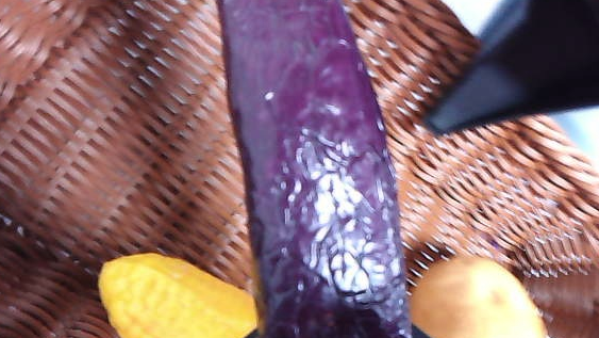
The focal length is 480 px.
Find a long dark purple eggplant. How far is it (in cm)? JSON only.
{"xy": [310, 129], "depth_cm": 9.2}
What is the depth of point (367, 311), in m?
0.094
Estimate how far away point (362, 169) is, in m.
0.094
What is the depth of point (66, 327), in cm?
20.4
